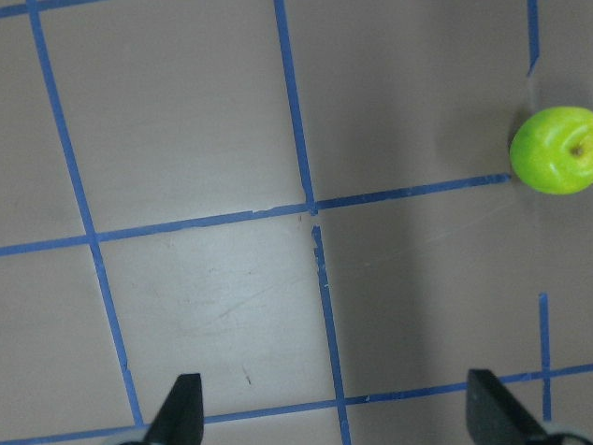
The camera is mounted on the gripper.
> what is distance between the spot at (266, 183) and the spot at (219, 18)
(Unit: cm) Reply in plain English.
The spot at (219, 18) lies at a distance from the spot at (266, 183) of about 16.6 cm.
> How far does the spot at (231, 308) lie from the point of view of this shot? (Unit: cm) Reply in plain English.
The spot at (231, 308) is at a depth of 49.7 cm.
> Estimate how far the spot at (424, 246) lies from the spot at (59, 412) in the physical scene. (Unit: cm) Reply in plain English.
From the spot at (59, 412) to the spot at (424, 246) it is 47.5 cm.
